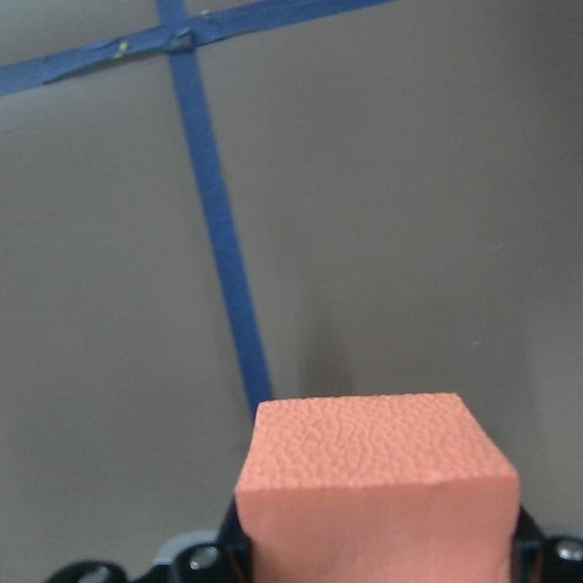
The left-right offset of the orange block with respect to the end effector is 4 millimetres to the left.
